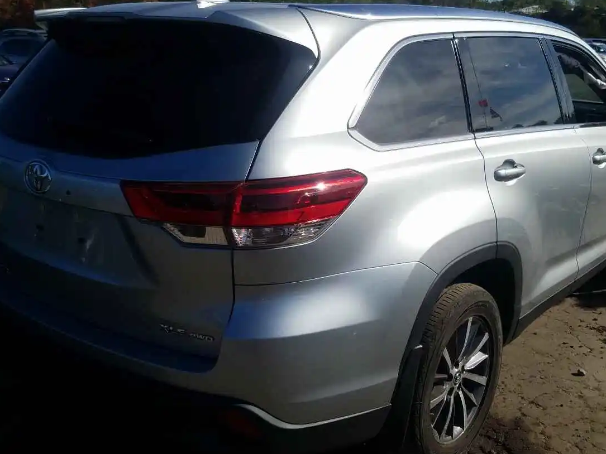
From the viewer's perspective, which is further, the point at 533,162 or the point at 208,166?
the point at 533,162

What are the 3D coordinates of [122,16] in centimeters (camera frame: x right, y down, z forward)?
(-67, -79, 278)

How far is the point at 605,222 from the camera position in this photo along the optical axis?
4317mm

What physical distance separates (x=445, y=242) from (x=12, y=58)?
1878cm

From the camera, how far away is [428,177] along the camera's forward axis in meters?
2.77

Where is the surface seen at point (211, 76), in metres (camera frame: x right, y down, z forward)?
(-0.31, -0.51, 2.51)

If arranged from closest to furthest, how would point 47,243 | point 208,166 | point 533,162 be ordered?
1. point 208,166
2. point 47,243
3. point 533,162

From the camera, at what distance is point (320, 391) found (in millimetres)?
2453

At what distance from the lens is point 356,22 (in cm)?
277

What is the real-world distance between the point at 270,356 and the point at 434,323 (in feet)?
2.54

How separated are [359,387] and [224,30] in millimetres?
1328

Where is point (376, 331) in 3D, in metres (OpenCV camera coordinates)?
(0.25, 0.36, 2.53)

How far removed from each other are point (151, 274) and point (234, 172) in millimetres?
455

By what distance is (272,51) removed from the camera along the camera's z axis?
2.51 meters

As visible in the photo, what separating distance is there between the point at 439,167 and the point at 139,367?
4.39ft

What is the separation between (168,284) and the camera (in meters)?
2.42

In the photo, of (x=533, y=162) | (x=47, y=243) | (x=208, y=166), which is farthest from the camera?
(x=533, y=162)

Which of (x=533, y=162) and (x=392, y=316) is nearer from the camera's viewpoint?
(x=392, y=316)

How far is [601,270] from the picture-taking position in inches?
192

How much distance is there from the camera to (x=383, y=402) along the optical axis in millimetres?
2660

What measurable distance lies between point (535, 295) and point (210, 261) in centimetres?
194

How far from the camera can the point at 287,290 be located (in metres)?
2.36
